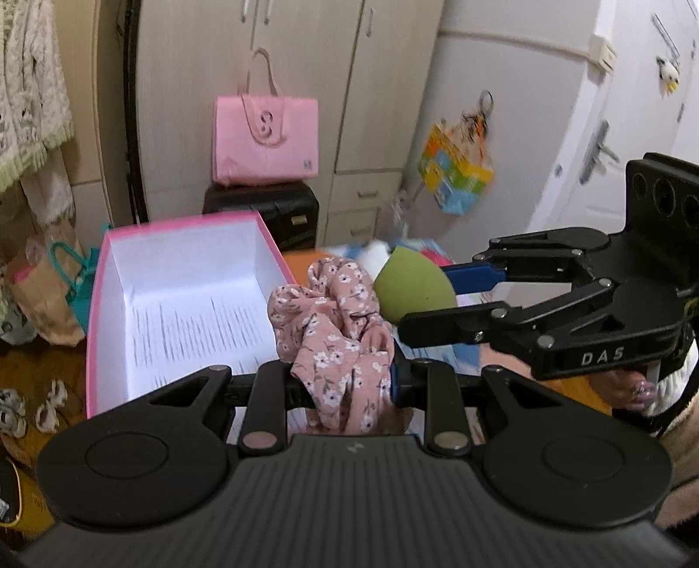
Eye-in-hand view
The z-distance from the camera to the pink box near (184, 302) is 39.1 centimetres.
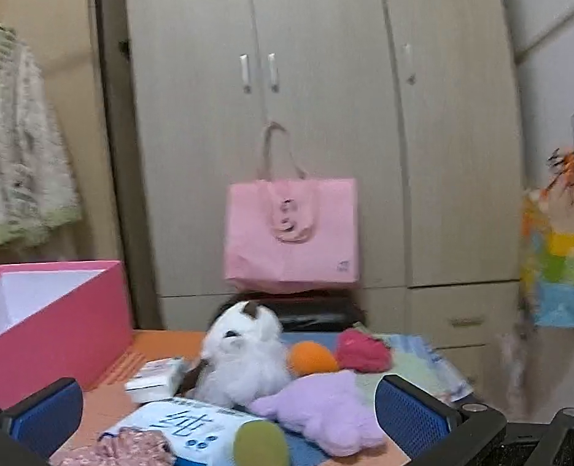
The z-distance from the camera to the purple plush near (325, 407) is 33.3 centimetres.
